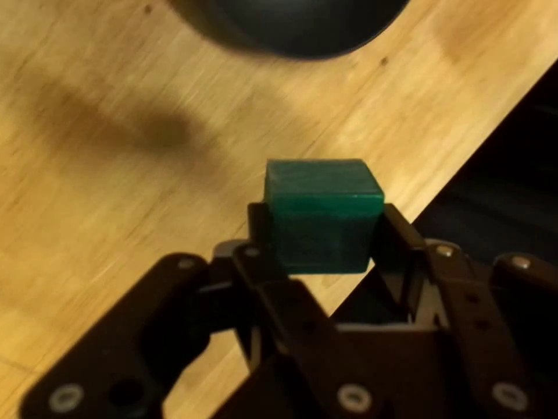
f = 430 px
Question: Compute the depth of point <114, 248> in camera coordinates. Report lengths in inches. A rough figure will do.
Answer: Around 12 in.

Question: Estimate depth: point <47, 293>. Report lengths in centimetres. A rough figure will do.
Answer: Around 31 cm.

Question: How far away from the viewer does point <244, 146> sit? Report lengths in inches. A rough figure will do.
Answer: Around 13 in.

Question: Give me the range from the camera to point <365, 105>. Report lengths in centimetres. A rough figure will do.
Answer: Around 37 cm.

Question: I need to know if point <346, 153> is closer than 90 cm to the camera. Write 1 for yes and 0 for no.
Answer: 1

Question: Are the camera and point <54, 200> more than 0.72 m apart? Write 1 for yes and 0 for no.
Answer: 0

